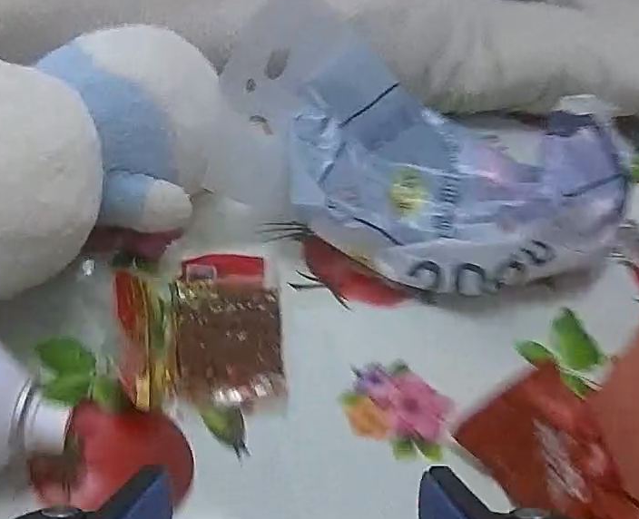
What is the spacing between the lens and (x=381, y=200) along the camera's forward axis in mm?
409

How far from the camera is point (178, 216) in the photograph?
33.1 cm

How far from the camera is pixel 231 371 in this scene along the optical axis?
30.8 centimetres

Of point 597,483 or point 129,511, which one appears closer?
point 129,511

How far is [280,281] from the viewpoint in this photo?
365 mm

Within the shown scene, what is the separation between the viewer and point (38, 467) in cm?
24.5

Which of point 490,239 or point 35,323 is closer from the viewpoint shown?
point 35,323

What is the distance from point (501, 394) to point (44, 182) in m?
0.21

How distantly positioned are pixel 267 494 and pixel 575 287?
0.893 feet

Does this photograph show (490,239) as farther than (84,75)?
Yes

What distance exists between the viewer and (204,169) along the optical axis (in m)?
0.34

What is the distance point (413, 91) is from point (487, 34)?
0.11m

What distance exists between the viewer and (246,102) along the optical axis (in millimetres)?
370

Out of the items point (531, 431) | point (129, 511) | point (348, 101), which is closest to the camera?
point (129, 511)

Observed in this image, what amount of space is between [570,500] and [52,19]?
40.0 centimetres

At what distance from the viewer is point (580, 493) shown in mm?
271

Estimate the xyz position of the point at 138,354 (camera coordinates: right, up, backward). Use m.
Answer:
(-0.081, -0.042, -0.296)

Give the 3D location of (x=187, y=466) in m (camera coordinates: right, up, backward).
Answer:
(-0.054, -0.084, -0.266)

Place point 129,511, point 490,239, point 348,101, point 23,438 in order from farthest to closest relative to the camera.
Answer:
point 348,101
point 490,239
point 23,438
point 129,511

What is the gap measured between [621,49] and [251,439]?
0.58 m

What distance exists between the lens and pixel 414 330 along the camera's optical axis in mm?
362

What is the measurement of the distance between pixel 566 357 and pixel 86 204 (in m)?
0.28

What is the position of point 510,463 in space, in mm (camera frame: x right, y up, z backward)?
(87, -91, -290)
